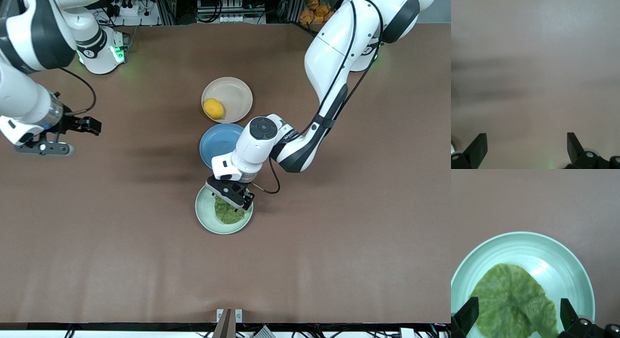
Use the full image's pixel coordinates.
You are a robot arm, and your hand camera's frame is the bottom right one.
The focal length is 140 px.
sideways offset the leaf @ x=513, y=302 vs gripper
1.1 cm to the left
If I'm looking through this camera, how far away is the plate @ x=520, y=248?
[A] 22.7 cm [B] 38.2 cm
A
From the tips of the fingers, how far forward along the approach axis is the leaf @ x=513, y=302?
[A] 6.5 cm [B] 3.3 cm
B
